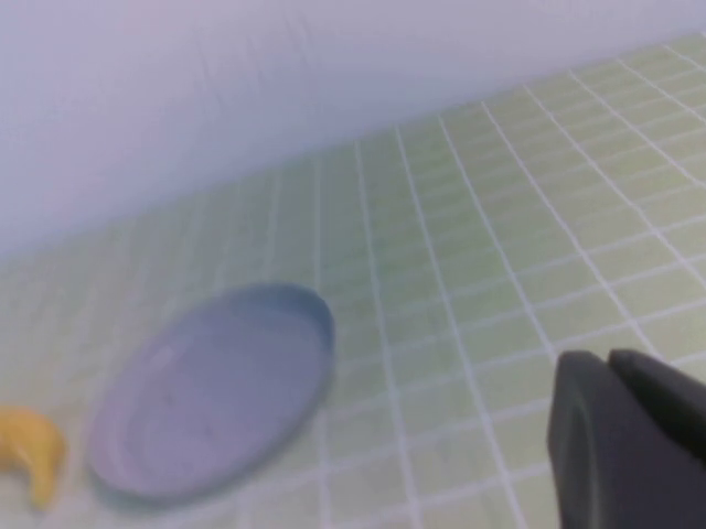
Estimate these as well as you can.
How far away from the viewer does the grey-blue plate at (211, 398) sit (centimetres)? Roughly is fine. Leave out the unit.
49
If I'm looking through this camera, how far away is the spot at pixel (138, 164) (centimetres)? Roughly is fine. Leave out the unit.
80
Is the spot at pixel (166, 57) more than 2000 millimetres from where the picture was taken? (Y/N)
N
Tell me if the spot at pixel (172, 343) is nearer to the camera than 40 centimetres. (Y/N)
N
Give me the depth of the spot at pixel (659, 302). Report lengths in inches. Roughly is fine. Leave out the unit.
17
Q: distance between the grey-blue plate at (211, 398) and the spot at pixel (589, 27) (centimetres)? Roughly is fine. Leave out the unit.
59
